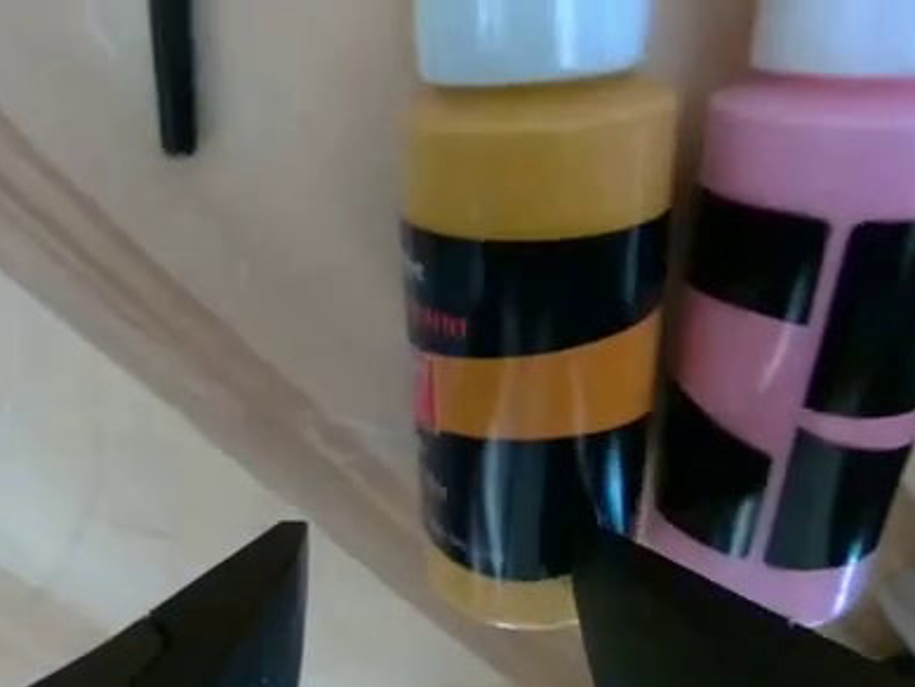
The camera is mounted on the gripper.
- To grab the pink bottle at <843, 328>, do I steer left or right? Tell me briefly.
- Right.
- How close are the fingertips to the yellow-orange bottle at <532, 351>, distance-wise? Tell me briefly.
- 3 centimeters away.
